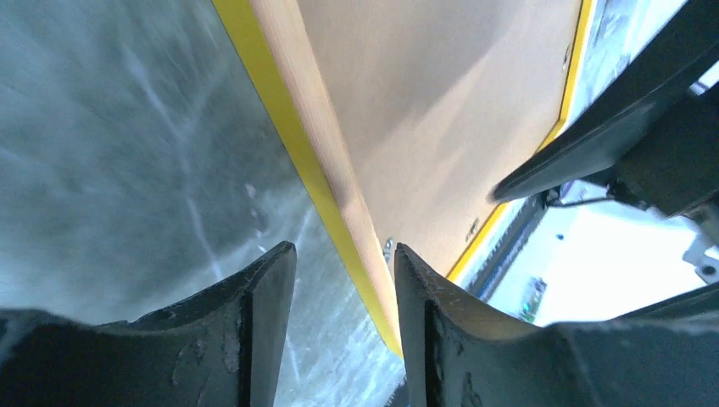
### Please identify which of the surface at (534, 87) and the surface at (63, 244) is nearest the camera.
the surface at (63, 244)

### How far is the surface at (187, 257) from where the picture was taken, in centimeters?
about 13 centimeters

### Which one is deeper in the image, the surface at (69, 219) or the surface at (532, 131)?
the surface at (532, 131)

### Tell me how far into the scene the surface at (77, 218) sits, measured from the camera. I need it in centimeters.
about 10 centimeters

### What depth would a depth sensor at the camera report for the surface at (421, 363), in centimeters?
about 9 centimeters

